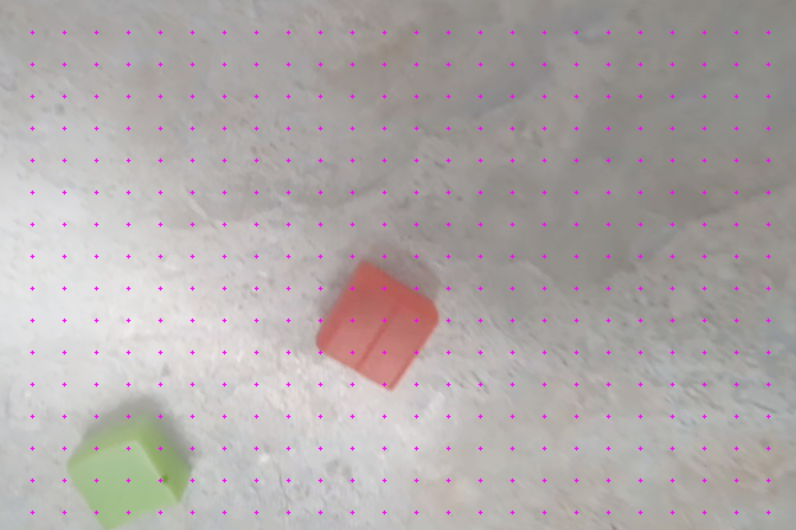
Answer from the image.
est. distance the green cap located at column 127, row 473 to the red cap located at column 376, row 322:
5.9 cm
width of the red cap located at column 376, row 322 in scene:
1.8 cm
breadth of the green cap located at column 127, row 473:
2.0 cm
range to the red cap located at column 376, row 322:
11.4 cm
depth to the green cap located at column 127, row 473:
12.7 cm
